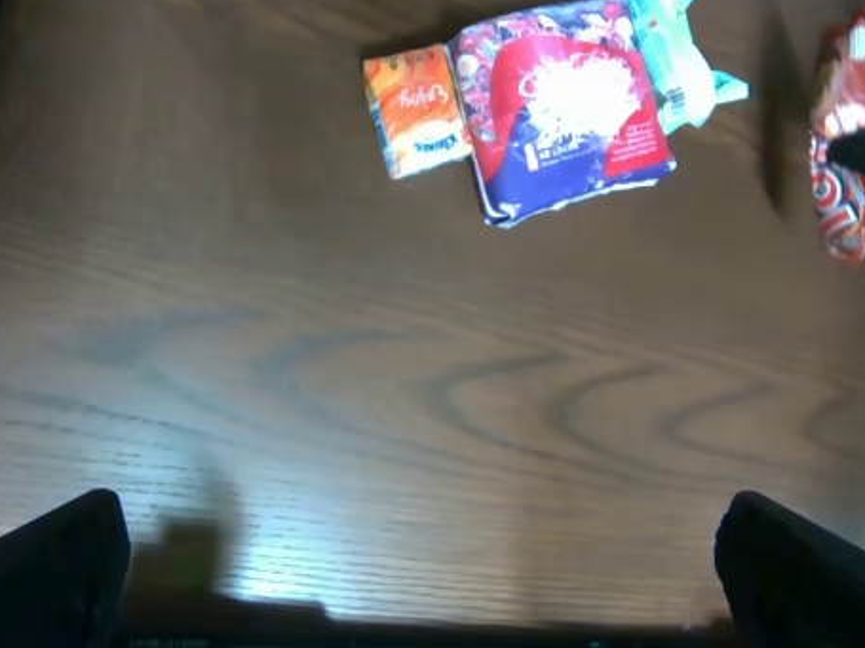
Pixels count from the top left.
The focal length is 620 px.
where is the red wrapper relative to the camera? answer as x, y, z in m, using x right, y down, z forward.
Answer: (0.290, -0.136, 0.415)
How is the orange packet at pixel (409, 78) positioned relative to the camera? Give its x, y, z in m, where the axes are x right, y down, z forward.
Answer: (-0.007, -0.143, 0.385)
